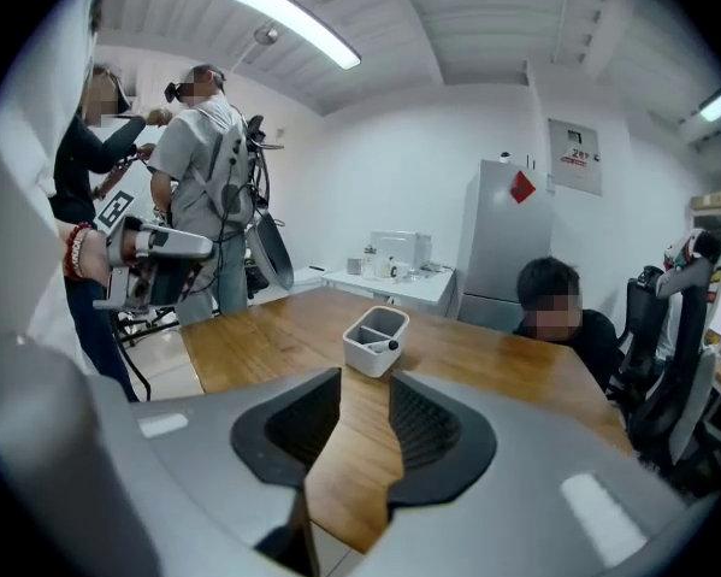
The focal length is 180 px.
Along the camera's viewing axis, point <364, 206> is 1985 millimeters out.
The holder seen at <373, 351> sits 306 millimeters from the camera.
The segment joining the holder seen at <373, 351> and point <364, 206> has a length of 1984 millimeters.
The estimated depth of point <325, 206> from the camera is 2294 millimeters.
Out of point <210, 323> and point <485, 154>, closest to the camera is point <210, 323>.
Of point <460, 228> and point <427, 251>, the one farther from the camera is point <460, 228>.
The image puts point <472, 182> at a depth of 1060 millimeters.
